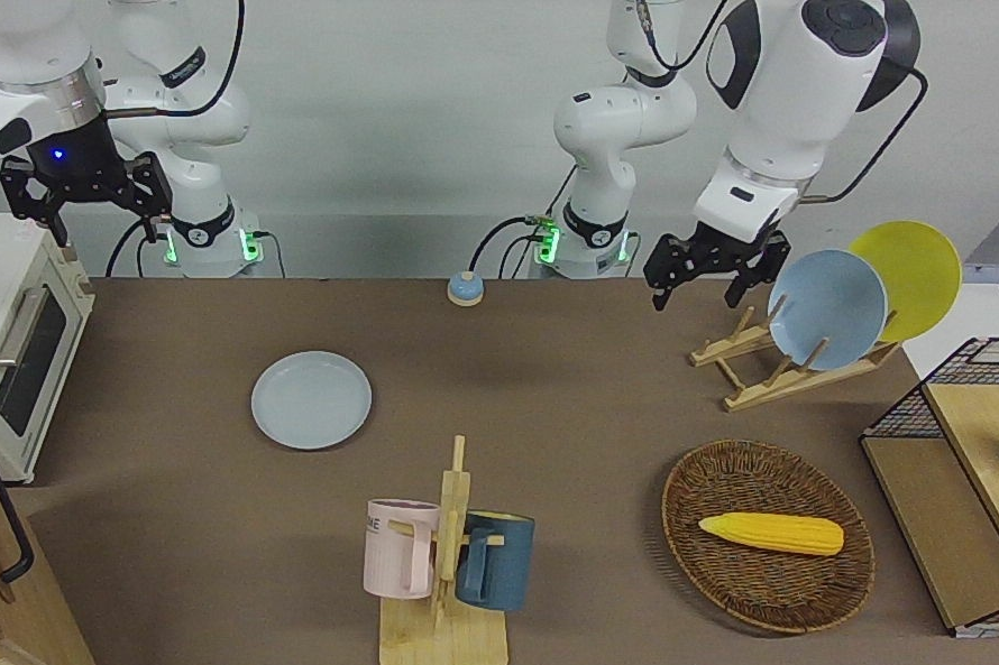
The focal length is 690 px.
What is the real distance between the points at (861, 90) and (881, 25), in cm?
4.8
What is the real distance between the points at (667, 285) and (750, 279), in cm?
9.9
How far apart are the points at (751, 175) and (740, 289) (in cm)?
19.8
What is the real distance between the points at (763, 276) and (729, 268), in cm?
5.3
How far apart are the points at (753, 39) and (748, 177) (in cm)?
12.0
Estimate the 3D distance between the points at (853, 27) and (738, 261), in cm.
25.5
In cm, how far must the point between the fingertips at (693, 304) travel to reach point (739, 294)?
5.2
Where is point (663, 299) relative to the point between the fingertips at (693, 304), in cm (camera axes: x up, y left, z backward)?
0.1, 4.6, 2.8
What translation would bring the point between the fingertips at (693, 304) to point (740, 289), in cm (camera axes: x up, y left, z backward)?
1.4, -4.5, 2.7
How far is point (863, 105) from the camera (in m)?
0.680
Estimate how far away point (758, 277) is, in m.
0.809
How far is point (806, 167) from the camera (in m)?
0.639
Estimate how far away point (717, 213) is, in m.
0.657
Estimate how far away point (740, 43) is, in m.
0.635
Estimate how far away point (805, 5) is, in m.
0.573
